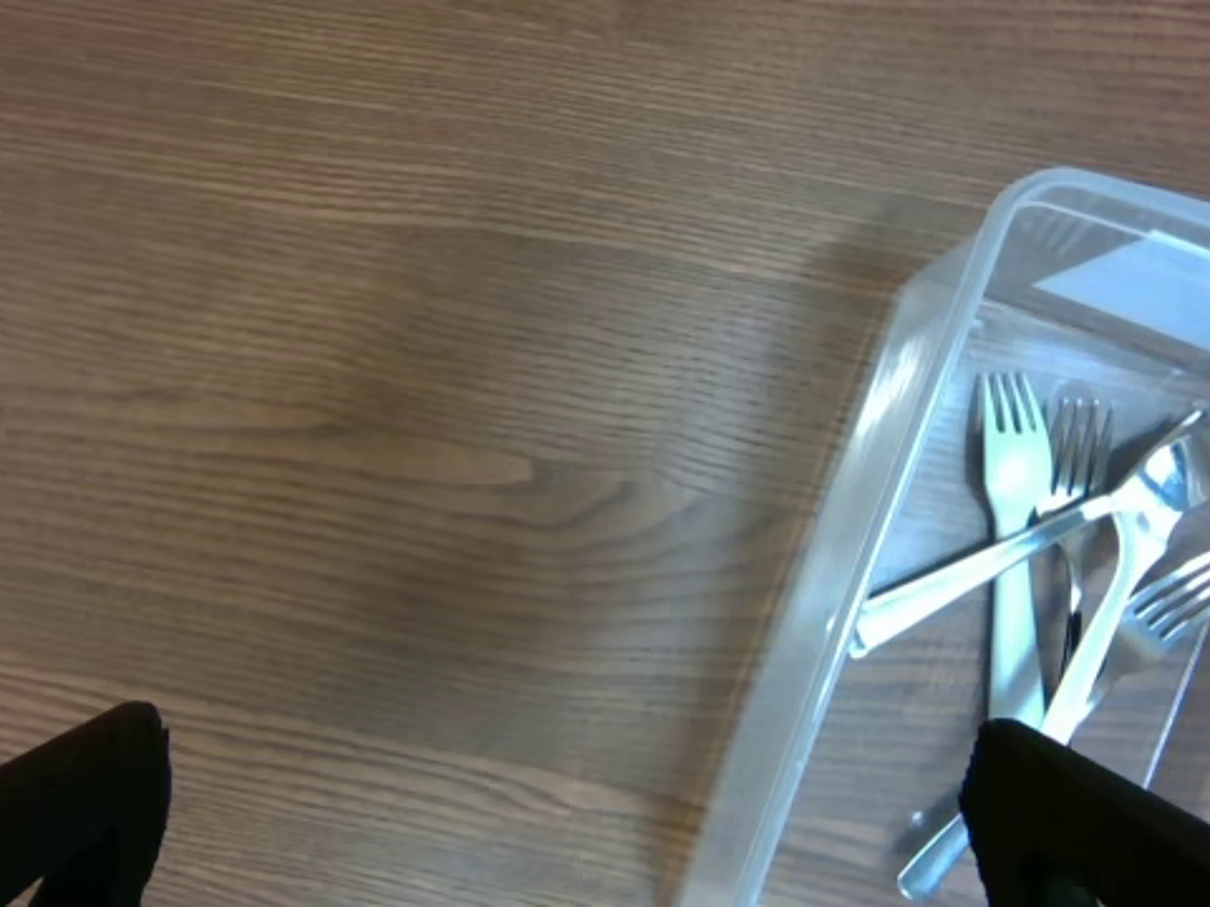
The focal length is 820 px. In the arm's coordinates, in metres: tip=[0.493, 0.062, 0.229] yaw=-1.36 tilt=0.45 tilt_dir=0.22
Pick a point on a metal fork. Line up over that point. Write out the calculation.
Metal fork: at (1170, 608)
Where the gripper would land: (574, 538)
Error right in the image ≈ 0.239 m
Error up in the image ≈ -0.027 m
Image right, in the arm's axes = (cos(yaw), sin(yaw)) = (cos(-1.36), sin(-1.36)) = (0.209, -0.978)
Image up, in the arm's axes = (-sin(yaw), cos(yaw)) = (0.978, 0.209)
Move = error right * image right + error up * image up = 0.239 * (0.209, -0.978) + (-0.027) * (0.978, 0.209) = (0.024, -0.239) m
Target = tip + move = (0.493, 0.062) + (0.024, -0.239) = (0.517, -0.177) m
Length of the move = sqrt(0.024^2 + (-0.239)^2) = 0.240 m
Lined up to begin with (within 0.02 m)? 0.240 >= 0.02, so no
